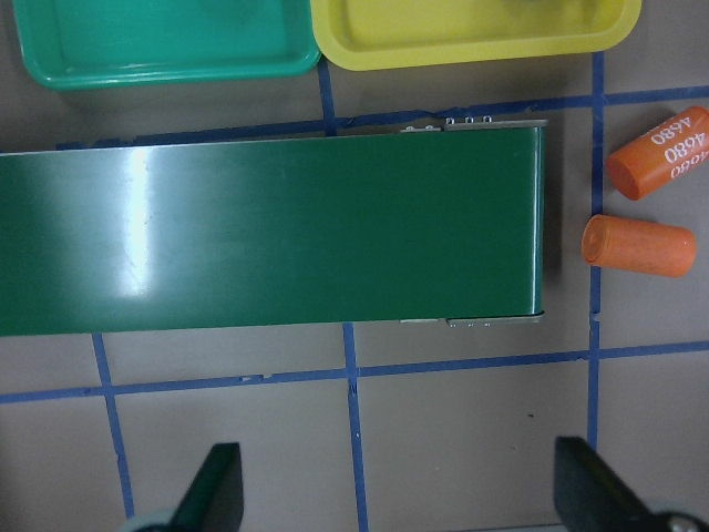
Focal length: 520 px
depth of the spot at pixel (561, 403)
No need to be exact.
=> about 20 inches
depth of the spot at pixel (440, 505)
No need to be exact.
=> about 21 inches
depth of the spot at pixel (41, 441)
No need to be exact.
=> about 21 inches
depth of the spot at pixel (93, 407)
No need to be exact.
=> about 21 inches
